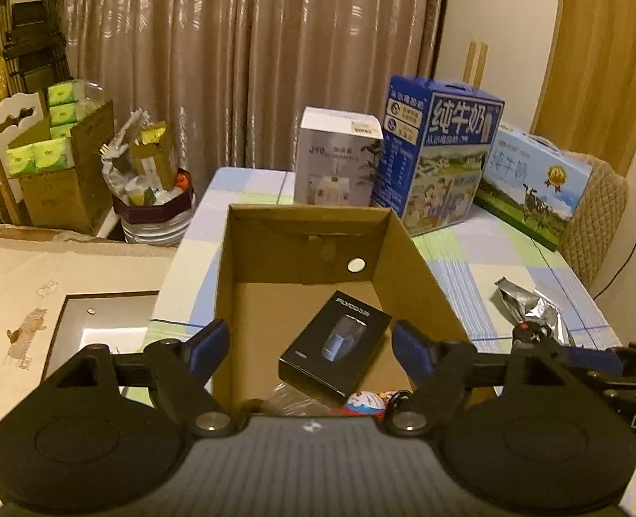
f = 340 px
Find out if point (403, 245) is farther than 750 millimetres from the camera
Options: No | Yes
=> No
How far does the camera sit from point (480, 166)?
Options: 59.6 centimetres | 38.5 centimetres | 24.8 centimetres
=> 59.6 centimetres
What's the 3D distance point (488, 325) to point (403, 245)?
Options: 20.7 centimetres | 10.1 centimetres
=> 20.7 centimetres
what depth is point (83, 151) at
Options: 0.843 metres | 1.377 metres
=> 0.843 metres
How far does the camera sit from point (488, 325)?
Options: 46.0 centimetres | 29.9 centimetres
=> 46.0 centimetres
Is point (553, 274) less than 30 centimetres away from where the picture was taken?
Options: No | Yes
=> No
